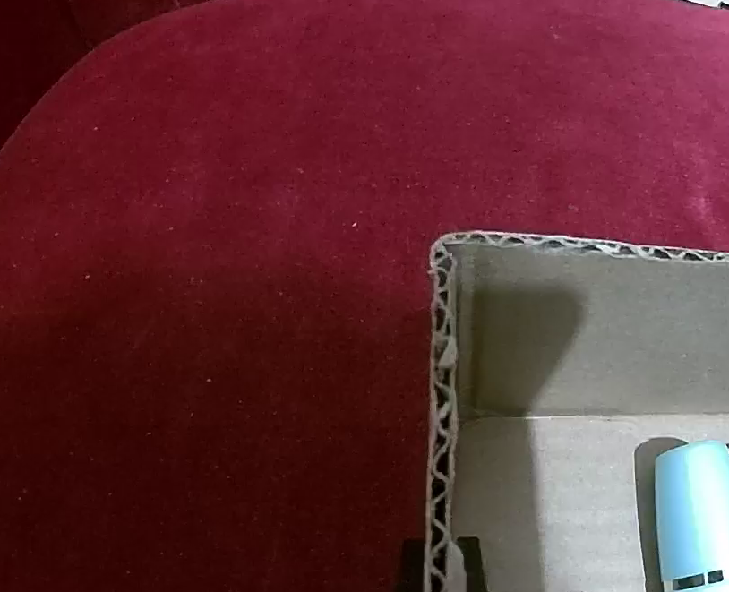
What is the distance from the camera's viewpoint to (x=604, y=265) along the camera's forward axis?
8.8 centimetres

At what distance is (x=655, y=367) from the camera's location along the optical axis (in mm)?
112

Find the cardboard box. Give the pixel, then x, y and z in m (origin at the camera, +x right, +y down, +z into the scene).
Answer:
[670,322], at (0.061, 0.003, 0.098)

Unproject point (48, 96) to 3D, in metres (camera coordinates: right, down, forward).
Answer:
(-0.204, -0.139, 0.299)

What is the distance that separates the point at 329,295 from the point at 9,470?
0.125 meters

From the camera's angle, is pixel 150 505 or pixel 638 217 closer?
pixel 150 505

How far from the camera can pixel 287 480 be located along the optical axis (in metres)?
0.137

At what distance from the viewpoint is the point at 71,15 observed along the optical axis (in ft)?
1.111

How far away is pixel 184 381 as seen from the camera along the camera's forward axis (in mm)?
160

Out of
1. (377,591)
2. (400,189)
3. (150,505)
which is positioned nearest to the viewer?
(377,591)

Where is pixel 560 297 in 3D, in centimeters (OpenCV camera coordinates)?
(3.6, 0.0, 9.7)

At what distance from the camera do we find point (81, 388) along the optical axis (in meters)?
0.165

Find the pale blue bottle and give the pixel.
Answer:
(710, 566)

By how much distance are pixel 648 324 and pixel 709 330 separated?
0.048ft

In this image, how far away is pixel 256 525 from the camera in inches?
5.18

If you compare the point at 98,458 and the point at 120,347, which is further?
the point at 120,347

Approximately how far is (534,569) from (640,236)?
4.50 inches

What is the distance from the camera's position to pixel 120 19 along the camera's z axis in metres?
0.351

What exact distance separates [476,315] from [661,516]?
0.066 meters
